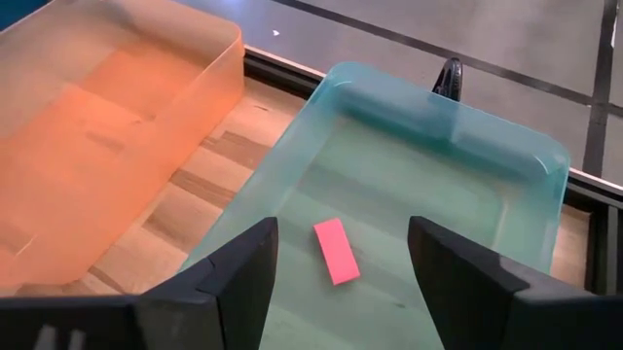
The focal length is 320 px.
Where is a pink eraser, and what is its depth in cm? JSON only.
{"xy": [343, 266], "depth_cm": 23.5}
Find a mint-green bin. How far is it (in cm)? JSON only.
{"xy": [387, 155], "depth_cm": 29.4}
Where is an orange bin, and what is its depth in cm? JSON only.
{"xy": [122, 81], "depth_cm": 33.8}
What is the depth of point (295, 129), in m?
0.237
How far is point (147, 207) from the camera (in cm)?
26.6
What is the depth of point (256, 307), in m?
0.081
